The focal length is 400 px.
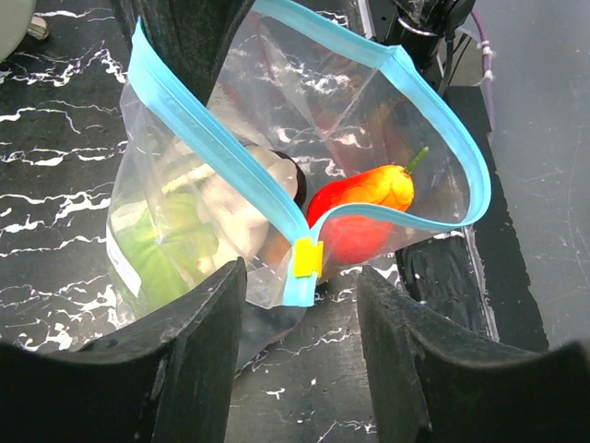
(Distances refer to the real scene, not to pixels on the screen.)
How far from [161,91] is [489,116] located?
44.2cm

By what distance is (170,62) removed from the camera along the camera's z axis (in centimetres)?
11.4

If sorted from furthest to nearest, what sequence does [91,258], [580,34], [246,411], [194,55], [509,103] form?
1. [580,34]
2. [509,103]
3. [91,258]
4. [246,411]
5. [194,55]

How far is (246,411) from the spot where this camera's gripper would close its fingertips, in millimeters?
243

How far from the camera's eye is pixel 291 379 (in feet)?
1.151

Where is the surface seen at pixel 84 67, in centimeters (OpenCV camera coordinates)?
(-23.6, -17.2, 45.1)

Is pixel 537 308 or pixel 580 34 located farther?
pixel 580 34

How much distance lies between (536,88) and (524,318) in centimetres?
28.6

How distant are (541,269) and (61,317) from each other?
46.4cm

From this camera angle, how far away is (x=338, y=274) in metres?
0.385

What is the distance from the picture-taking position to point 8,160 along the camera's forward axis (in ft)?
1.339

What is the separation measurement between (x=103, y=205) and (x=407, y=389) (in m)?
0.386

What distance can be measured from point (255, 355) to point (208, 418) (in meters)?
0.260

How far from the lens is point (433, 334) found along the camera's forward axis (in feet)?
0.270

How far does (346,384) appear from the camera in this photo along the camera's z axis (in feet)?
1.155

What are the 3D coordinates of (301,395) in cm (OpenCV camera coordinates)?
(0.6, 15.2, 34.7)

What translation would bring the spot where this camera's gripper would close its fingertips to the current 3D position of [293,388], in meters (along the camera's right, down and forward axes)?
(-0.003, 0.126, 0.200)

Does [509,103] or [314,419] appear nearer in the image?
[314,419]

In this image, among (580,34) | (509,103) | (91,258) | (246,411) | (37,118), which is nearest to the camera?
(246,411)

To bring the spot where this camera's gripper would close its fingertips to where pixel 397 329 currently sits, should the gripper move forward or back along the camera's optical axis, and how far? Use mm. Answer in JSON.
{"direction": "back", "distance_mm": 63}

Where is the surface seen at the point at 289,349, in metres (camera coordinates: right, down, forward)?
(-0.004, 0.115, 0.360)

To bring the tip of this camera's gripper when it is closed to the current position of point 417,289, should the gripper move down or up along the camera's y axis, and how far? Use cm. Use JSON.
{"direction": "down", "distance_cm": 4.6}

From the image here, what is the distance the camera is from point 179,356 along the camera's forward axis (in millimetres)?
78

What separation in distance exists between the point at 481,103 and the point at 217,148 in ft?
1.406

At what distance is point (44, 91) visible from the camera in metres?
0.437

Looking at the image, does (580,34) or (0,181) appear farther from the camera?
(580,34)

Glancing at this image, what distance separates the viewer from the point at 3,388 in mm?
38
